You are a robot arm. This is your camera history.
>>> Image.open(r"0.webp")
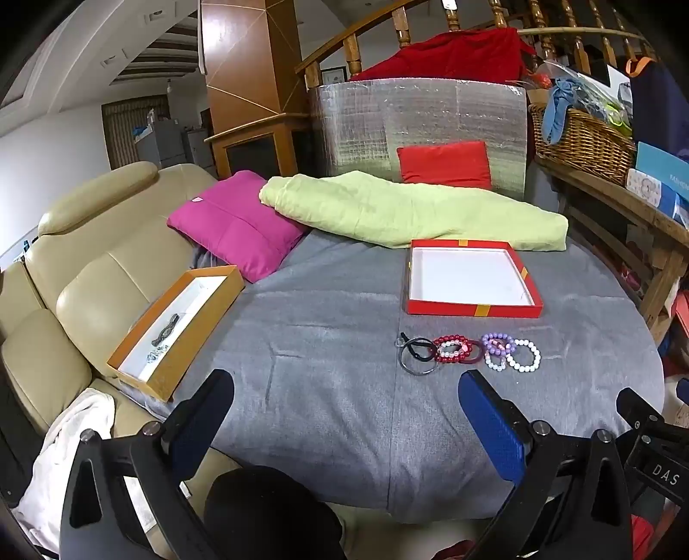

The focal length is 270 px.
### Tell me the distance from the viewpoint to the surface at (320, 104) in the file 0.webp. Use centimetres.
101.1

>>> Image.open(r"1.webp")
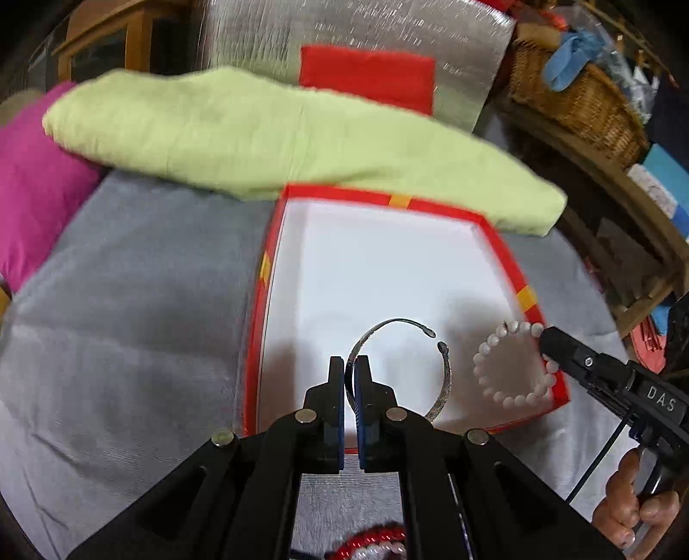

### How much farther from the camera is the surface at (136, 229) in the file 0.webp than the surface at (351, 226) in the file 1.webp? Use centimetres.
32.4

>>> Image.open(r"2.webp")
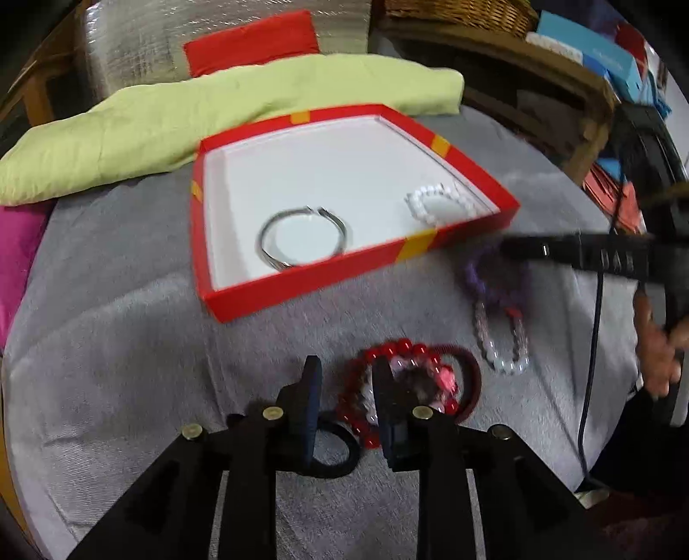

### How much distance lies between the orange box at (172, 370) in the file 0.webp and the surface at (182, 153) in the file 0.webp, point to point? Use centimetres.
466.8

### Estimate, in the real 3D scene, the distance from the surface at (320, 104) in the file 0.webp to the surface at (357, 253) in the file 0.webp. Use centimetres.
86.8

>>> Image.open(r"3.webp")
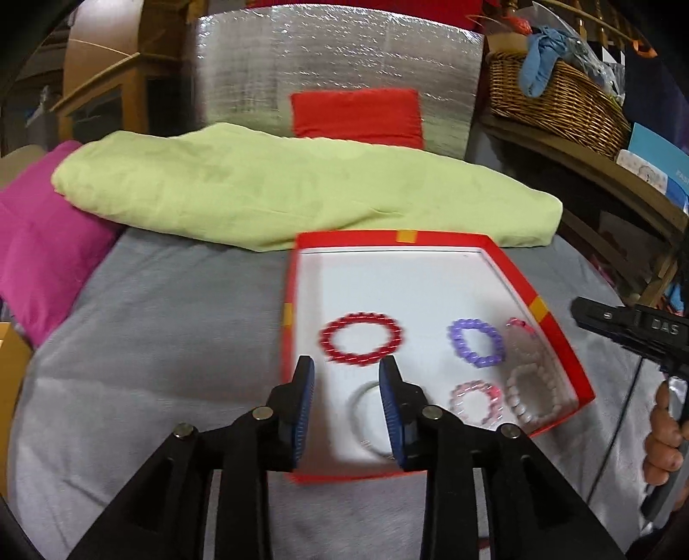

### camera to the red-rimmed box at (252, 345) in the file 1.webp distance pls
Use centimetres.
16.3

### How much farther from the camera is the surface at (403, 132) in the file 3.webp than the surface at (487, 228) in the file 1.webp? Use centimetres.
36.6

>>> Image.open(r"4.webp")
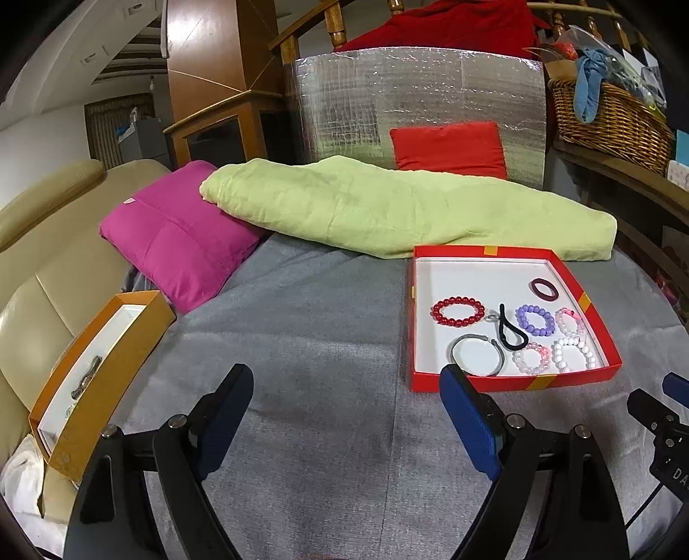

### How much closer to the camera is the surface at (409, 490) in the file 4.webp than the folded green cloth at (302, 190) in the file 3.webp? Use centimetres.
15.4

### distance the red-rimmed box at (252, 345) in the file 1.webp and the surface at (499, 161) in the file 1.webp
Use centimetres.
46.9

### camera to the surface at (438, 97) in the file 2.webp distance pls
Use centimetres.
36.2

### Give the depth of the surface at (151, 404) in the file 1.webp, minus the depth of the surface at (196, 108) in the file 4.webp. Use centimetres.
-56.5

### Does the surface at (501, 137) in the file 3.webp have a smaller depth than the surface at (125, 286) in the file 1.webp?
no

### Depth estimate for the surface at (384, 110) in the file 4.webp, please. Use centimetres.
80.5

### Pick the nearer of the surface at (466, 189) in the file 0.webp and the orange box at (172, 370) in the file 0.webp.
orange box at (172, 370) in the file 0.webp

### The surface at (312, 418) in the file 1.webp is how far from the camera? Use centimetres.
7.2

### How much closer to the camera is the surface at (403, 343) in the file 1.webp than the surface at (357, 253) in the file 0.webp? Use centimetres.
49.2

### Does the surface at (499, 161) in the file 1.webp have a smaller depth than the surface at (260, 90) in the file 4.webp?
yes

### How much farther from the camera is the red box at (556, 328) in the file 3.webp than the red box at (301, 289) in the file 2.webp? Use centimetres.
5.0

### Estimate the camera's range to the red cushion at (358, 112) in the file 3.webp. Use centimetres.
66.6

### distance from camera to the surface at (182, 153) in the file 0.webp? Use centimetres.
342.8

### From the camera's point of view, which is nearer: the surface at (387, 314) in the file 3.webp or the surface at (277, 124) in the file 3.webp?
surface at (387, 314) in the file 3.webp

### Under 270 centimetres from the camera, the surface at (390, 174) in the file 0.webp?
yes

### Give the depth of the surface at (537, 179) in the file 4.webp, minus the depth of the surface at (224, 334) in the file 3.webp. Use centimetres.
53.5

